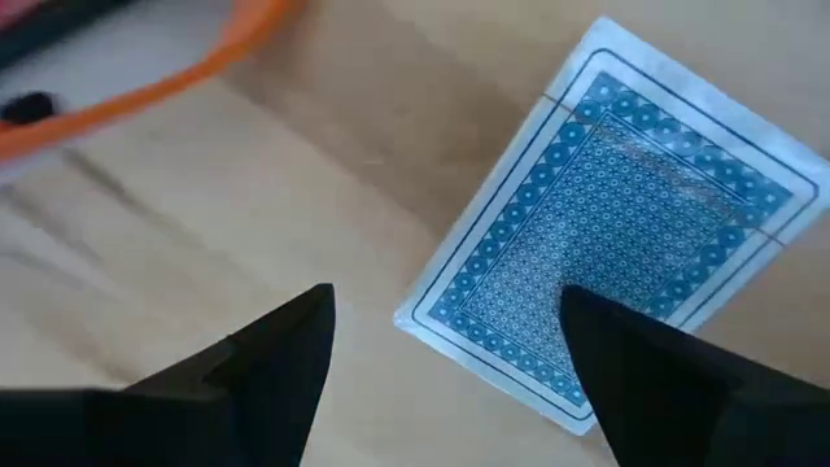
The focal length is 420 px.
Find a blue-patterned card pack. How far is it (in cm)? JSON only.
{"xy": [610, 222], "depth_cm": 11.9}
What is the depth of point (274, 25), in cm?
11.6
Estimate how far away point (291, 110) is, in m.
0.124
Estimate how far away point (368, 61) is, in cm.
11.6
